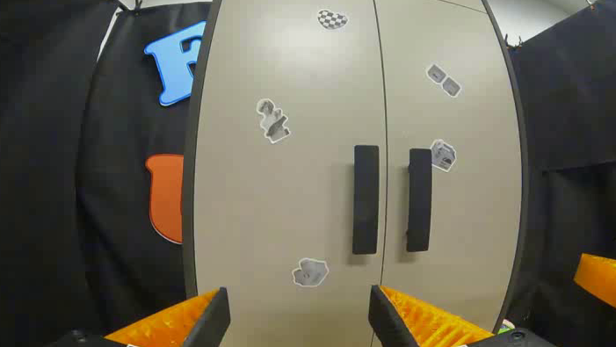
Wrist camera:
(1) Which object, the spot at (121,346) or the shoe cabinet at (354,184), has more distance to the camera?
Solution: shoe cabinet at (354,184)
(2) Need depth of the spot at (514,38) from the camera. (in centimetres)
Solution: 109.0
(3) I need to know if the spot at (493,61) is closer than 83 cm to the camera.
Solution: Yes
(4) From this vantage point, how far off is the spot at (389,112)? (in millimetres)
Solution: 356
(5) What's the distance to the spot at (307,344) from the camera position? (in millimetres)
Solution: 330
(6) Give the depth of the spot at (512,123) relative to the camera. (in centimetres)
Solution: 36.5
